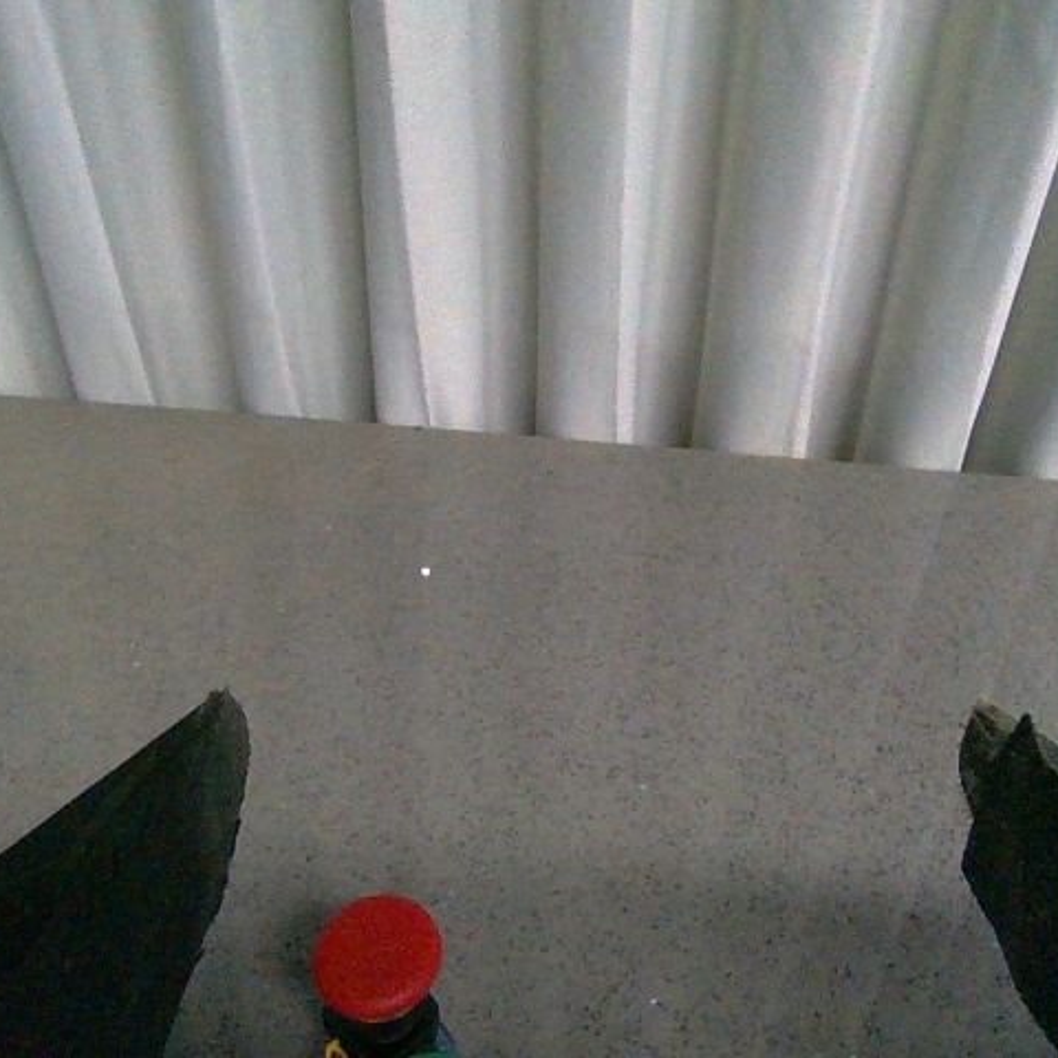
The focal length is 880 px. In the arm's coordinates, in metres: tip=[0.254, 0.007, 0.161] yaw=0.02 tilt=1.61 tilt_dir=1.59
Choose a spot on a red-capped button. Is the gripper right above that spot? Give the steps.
Red-capped button: pixel (380, 959)
Going straight down, the gripper lands: below the image
Gap right in the image ≈ -0.041 m
Gap up in the image ≈ 0.078 m
Image right, in the arm's axes = (cos(yaw), sin(yaw)) = (cos(0.02), sin(0.02)) = (1.000, 0.020)
Image up, in the arm's axes = (-sin(yaw), cos(yaw)) = (-0.020, 1.000)
Move = gap right * image right + gap up * image up = -0.041 * (1.000, 0.020) + 0.078 * (-0.020, 1.000) = (-0.043, 0.077) m
Target = tip + move = (0.254, 0.007) + (-0.043, 0.077) = (0.211, 0.084) m
Distance to move = sqrt((-0.043)^2 + 0.077^2) = 0.088 m
Lined up (within 0.02 m)? 0.088 >= 0.02, so no
